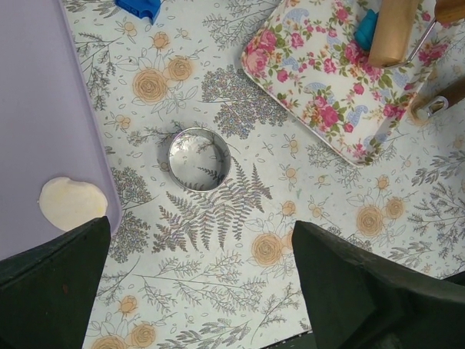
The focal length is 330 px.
Q1. In the direction the gripper is pointing, how far off is the darker brown wooden handle seen at [450, 14]?
A. 13.6 centimetres
B. 27.3 centimetres
C. 6.7 centimetres
D. 55.0 centimetres
A1. B. 27.3 centimetres

Q2. gripper has to go left to reach the darker brown wooden handle seen at [450, 14]?
A. No
B. Yes
A2. A. No

